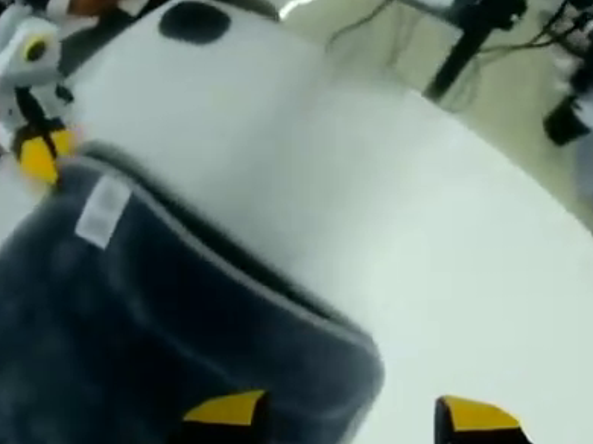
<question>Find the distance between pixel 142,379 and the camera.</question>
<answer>19.0 centimetres</answer>
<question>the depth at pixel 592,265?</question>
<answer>29.5 centimetres</answer>
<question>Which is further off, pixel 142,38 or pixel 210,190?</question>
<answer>Pixel 142,38</answer>
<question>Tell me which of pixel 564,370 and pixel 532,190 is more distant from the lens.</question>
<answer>Pixel 532,190</answer>
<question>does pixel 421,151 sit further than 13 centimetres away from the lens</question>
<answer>Yes</answer>
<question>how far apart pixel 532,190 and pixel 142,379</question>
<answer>44.8 centimetres</answer>
